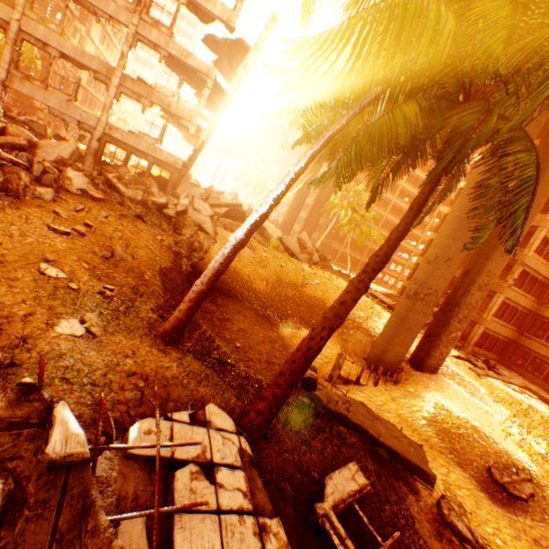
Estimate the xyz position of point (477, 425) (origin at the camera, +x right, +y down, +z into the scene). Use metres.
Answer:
(8.03, 6.00, 11.16)

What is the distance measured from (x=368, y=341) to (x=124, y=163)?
1943 centimetres

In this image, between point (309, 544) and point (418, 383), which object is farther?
point (418, 383)

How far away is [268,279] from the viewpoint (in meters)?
18.3

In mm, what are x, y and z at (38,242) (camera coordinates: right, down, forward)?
(-5443, -721, 6770)

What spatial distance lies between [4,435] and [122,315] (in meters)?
4.54

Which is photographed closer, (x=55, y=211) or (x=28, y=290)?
(x=28, y=290)

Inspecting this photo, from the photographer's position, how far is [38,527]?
6.30 feet

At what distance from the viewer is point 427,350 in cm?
1599

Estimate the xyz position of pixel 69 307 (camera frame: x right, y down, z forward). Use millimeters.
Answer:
(-3829, 630, 5466)

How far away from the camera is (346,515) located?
5.00 meters

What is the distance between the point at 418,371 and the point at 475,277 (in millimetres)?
6008

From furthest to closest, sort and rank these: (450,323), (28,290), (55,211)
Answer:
(450,323), (55,211), (28,290)

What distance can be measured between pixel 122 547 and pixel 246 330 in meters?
10.5

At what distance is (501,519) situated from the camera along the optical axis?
805 centimetres

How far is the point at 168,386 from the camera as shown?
5023 millimetres

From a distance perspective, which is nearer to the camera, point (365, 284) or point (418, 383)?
point (365, 284)

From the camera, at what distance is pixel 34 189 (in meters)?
9.43

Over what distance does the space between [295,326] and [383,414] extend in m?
7.03

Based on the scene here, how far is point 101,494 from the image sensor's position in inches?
112

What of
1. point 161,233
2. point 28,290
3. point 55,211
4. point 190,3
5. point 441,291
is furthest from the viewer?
point 190,3

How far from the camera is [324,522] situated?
14.7 ft

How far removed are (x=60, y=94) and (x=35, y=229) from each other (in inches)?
601
